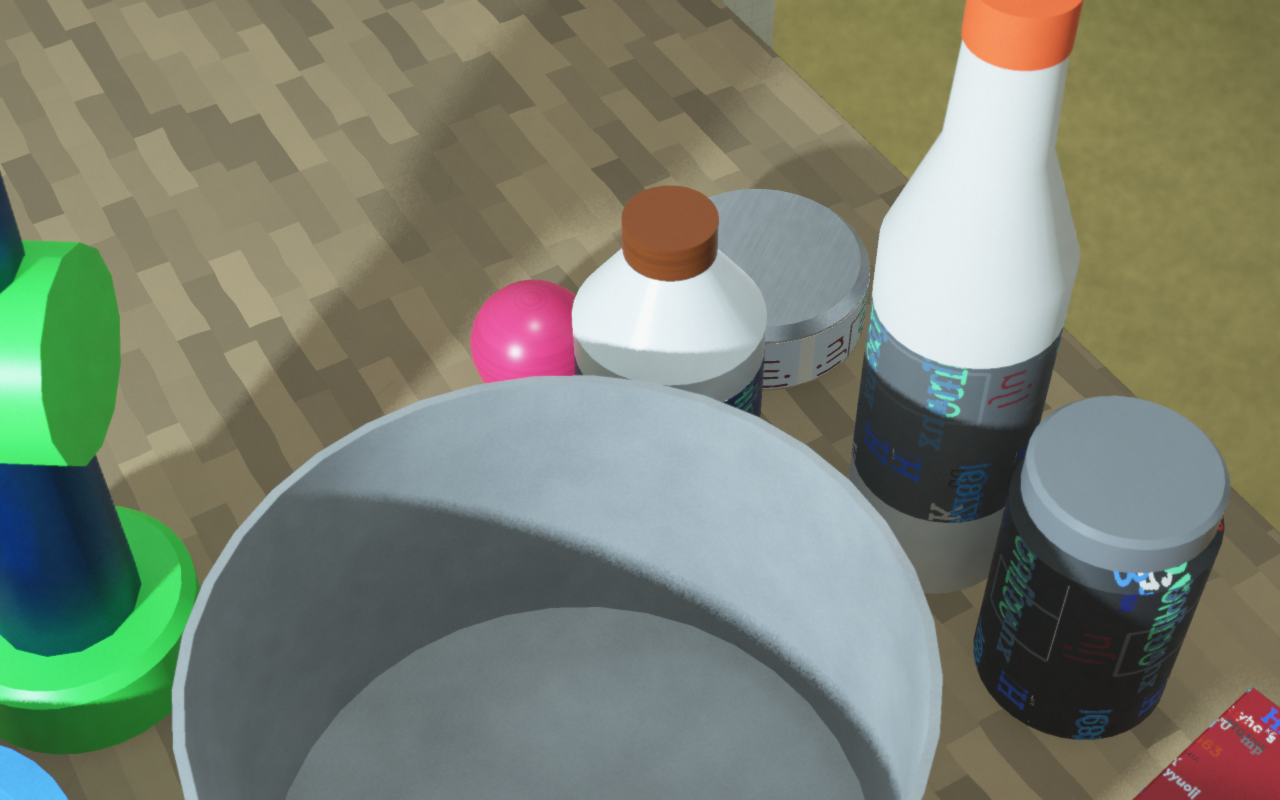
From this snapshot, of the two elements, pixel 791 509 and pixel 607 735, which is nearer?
pixel 791 509

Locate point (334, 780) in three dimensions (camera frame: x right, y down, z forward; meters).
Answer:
(-0.097, 0.121, 0.562)

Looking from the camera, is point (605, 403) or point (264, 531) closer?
point (264, 531)

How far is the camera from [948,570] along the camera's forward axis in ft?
1.984

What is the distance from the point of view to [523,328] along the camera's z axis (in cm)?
64.0

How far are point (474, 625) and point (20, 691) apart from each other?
14.7 centimetres

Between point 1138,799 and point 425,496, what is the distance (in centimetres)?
22.7

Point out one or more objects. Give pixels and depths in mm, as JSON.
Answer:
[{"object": "jar", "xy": [1099, 565], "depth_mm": 506}, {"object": "bottle", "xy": [970, 298], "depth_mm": 510}]

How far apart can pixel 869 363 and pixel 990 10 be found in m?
0.140

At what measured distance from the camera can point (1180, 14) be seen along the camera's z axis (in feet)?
7.116

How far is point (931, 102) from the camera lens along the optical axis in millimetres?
2058

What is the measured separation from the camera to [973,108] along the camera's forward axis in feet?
1.577

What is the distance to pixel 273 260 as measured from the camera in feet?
2.393

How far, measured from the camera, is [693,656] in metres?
0.593

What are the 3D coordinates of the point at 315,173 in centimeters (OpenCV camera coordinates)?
(-14.1, -9.8, 76.6)

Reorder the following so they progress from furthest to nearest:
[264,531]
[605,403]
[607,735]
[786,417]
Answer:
[786,417], [607,735], [605,403], [264,531]

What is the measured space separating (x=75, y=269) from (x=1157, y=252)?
1579 millimetres

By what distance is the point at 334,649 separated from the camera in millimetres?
559
